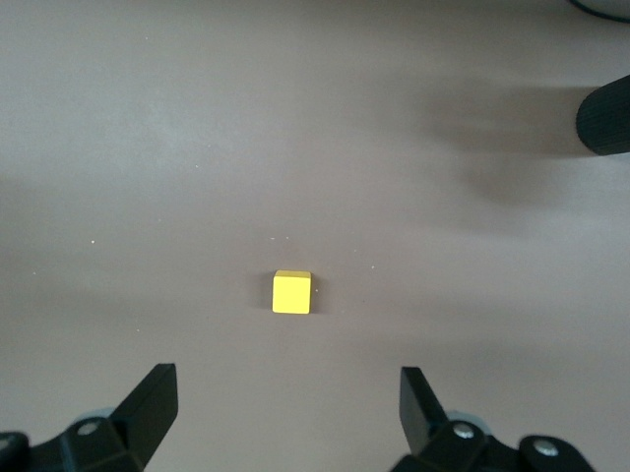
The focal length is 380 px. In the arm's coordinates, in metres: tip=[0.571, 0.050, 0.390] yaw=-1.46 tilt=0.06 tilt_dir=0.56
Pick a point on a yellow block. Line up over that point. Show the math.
Yellow block: at (291, 284)
Where the gripper would land: (314, 261)
Error right in the picture ≈ -0.030 m
Error up in the picture ≈ -0.025 m
Picture right, in the arm's axes = (cos(yaw), sin(yaw)) = (cos(-1.46), sin(-1.46)) = (0.111, -0.994)
Picture up, in the arm's axes = (-sin(yaw), cos(yaw)) = (0.994, 0.111)
Move = error right × picture right + error up × picture up = -0.030 × (0.111, -0.994) + (-0.025) × (0.994, 0.111) = (-0.028, 0.027) m
New position = tip + move = (0.571, 0.050) + (-0.028, 0.027) = (0.543, 0.077) m
Distance to move = √((-0.028)² + 0.027²) = 0.039 m
Lined up already (within 0.02 m)? 0.039 ≥ 0.02, so no
